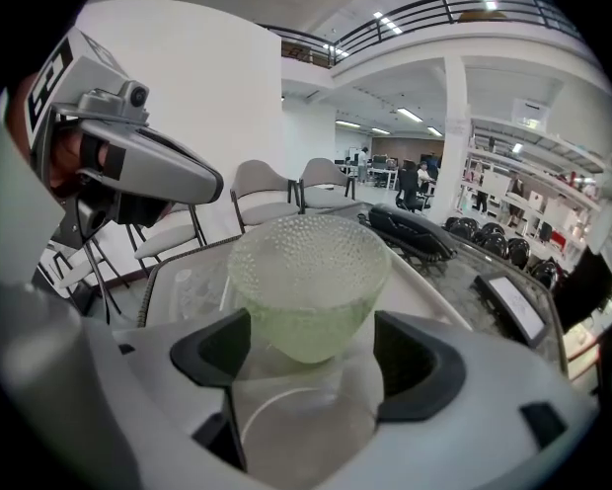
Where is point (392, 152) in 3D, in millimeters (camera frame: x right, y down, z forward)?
(3437, -3663, 4864)

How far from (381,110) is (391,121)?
1.022 m

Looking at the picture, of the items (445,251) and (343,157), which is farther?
(343,157)

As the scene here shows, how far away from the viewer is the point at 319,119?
143.50 inches

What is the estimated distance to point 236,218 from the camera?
128.9cm

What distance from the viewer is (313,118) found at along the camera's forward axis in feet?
11.724

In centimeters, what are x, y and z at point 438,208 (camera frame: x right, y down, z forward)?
(176.5, -47.0, 156.4)

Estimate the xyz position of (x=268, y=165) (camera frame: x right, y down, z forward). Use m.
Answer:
(-0.334, -0.713, 1.224)

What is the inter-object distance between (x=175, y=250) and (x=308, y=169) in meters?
1.381

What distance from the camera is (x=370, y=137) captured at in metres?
4.974

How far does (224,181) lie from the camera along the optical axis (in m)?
1.089

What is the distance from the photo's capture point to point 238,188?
3.505 ft

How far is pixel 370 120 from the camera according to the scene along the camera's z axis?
4.350 meters

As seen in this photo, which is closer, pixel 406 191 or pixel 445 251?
pixel 445 251

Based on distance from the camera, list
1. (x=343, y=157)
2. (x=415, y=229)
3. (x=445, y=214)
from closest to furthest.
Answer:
(x=415, y=229)
(x=445, y=214)
(x=343, y=157)

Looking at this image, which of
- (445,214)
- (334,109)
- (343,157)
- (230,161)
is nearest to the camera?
(230,161)

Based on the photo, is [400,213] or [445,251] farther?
[400,213]

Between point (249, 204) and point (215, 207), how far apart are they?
0.969ft

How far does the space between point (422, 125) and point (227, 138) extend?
252.66 inches

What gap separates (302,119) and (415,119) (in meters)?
3.198

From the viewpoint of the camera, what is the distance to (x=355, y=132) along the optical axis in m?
4.641

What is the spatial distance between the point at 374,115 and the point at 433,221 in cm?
465.3

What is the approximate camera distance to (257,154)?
113.4cm
